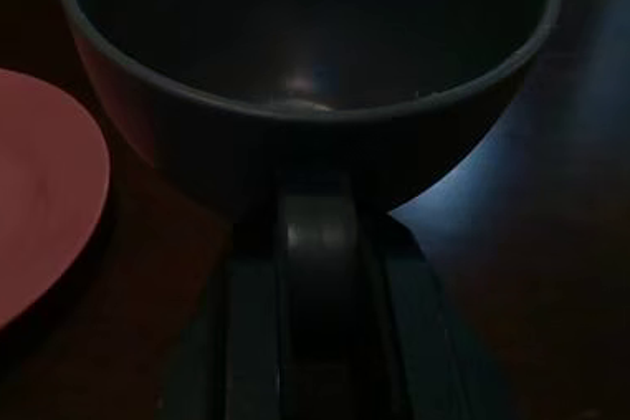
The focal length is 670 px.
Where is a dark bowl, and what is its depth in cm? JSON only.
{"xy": [278, 10], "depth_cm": 17.8}
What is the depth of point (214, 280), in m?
0.09
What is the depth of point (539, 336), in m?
0.20
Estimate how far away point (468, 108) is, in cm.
9.9
